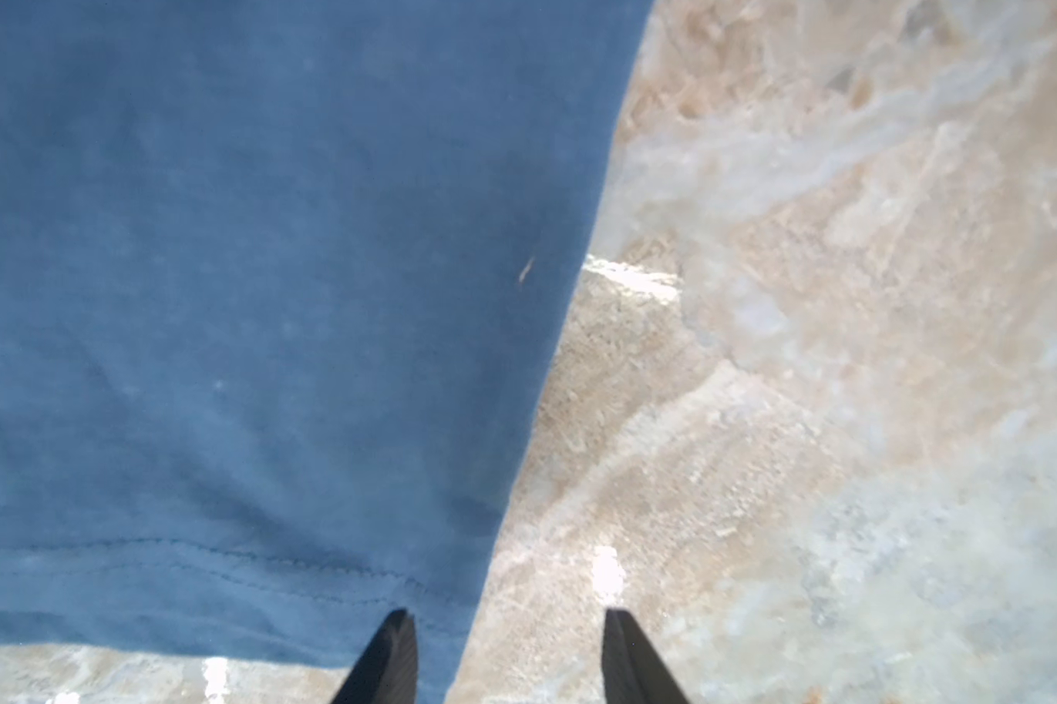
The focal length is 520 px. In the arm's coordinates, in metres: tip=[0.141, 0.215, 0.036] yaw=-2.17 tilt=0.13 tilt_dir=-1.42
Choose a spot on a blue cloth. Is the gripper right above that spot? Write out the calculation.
Blue cloth: pixel (213, 131)
Spot straight below the gripper: (515, 524)
Offset right in the picture ~ -0.048 m
Offset up in the picture ~ 0.080 m
Picture right, in the arm's axes = (cos(yaw), sin(yaw)) = (cos(-2.17), sin(-2.17)) = (-0.564, -0.826)
Picture up, in the arm's axes = (-sin(yaw), cos(yaw)) = (0.826, -0.564)
Move = offset right * picture right + offset up * picture up = -0.048 * (-0.564, -0.826) + 0.080 * (0.826, -0.564) = (0.093, -0.005) m
New position = tip + move = (0.141, 0.215) + (0.093, -0.005) = (0.234, 0.210) m
Length of the move = sqrt(0.093**2 + (-0.005)**2) = 0.093 m
Lined up (within 0.02 m)? 0.093 >= 0.02, so no
